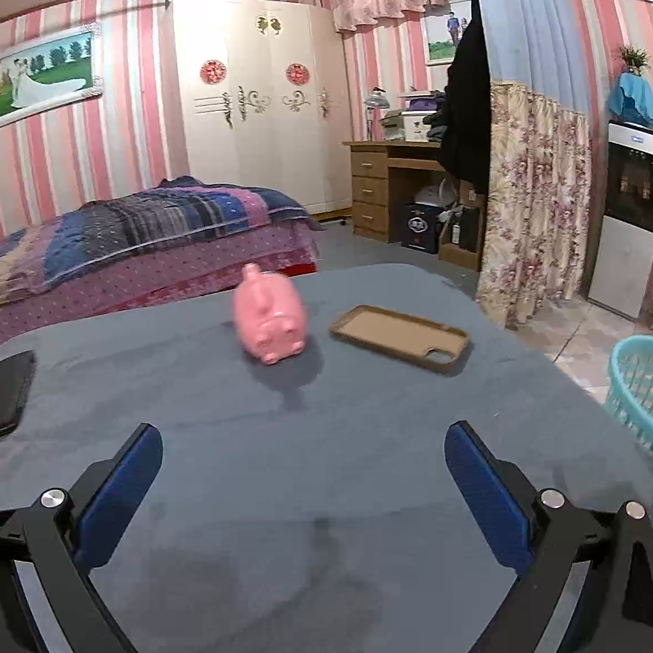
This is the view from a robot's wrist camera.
How far should the jaws open to grab the pink piggy bank in centimeters? Tell me briefly.
=> About 7.1 centimetres across.
What's the z-distance of the pink piggy bank from the camera in centimeters? Tell me briefly.
=> About 32.6 centimetres.
Report the longest visible dimension of the pink piggy bank. Report lengths in centimeters. Tell me briefly.
=> Best guess, 10.0 centimetres.
Tell me the distance from the camera to the grey table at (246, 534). Report lengths in centimeters. Answer in a sentence.
=> I'd say 19.1 centimetres.
Any idea how far the grey table at (246, 534) is from the pink piggy bank at (271, 324) in centimeters? Tell me briefly.
=> roughly 19.1 centimetres
